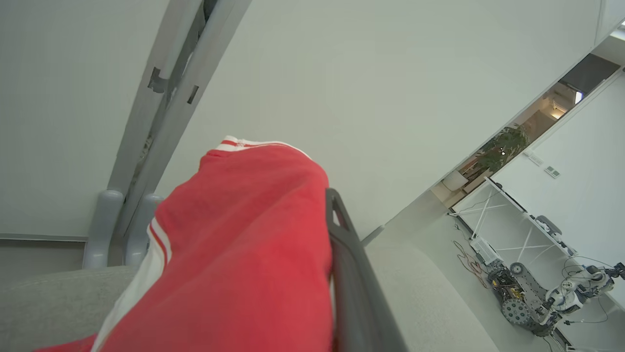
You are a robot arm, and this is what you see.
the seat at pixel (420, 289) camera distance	636 millimeters
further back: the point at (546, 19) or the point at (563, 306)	the point at (563, 306)
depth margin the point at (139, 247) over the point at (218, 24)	200 millimeters
